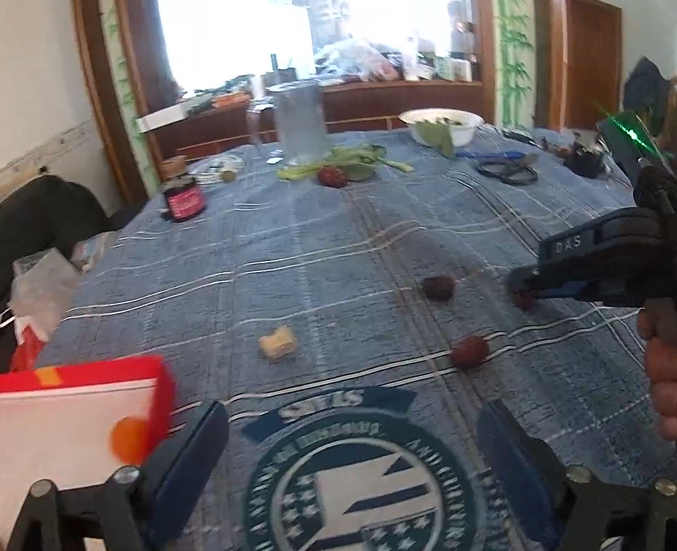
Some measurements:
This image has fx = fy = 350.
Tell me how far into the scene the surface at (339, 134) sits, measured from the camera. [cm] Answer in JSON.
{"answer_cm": 68.1}
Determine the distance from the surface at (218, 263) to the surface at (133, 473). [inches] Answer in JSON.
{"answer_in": 11.6}
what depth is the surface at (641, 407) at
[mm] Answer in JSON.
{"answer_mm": 146}
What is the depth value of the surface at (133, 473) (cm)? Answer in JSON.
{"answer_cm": 6.6}
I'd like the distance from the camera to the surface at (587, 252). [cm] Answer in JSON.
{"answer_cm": 14.1}
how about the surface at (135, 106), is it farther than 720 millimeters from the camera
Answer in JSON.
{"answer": true}
